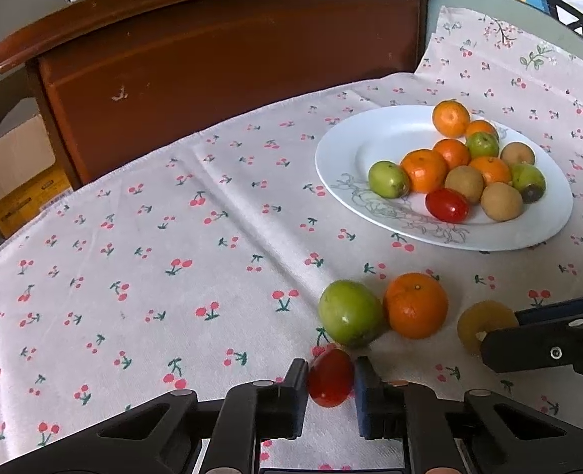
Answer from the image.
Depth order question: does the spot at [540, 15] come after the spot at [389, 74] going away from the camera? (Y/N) N
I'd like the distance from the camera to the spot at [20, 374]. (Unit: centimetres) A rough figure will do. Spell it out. eighteen centimetres
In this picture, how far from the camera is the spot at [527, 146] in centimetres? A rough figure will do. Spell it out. twenty-six centimetres
